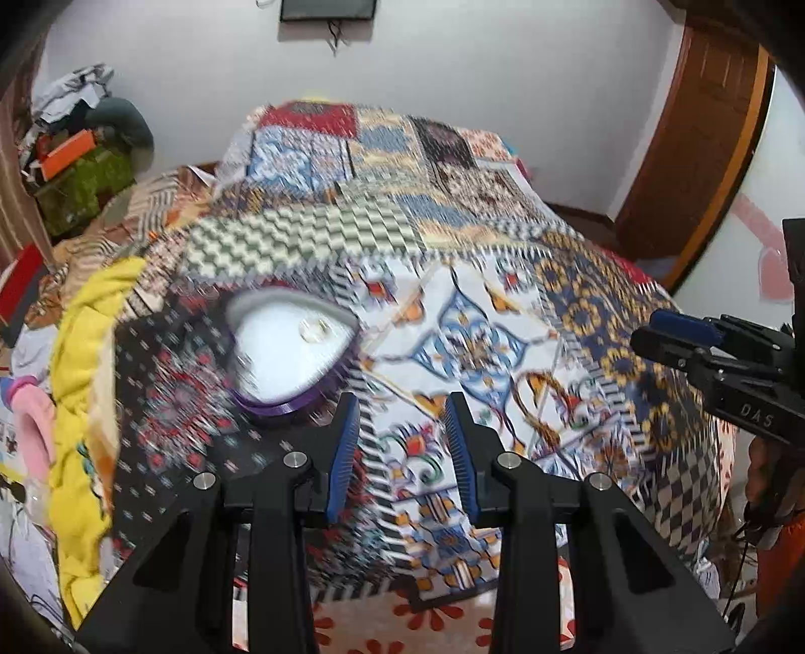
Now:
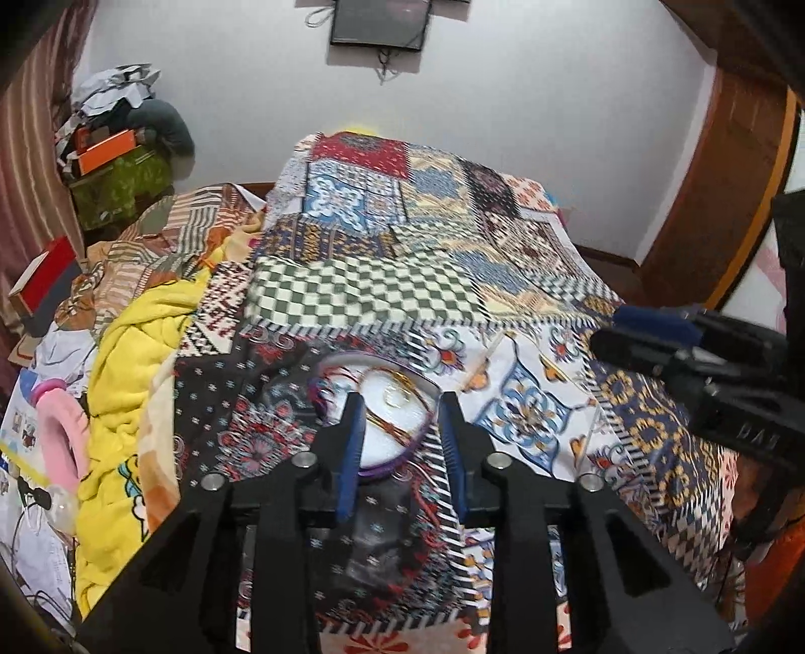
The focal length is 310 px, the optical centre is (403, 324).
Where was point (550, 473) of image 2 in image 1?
[502, 417]
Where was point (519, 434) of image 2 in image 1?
[464, 369]
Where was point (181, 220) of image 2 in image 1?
[141, 208]
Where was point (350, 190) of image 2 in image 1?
[295, 153]
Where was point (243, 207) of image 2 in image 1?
[199, 187]
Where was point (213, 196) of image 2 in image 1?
[169, 181]
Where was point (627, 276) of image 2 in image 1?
[601, 231]
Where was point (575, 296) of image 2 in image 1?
[532, 233]
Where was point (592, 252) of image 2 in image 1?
[564, 209]
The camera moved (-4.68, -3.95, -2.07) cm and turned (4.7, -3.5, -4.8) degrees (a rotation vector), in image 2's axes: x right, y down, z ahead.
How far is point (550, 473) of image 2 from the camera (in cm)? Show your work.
In image 1: (502, 417)
Lens distortion: too large to triangulate
Depth by eye ≈ 22.4 cm
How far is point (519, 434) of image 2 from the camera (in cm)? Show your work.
In image 1: (464, 369)
Lens distortion: too large to triangulate
Depth by eye ≈ 25.3 cm
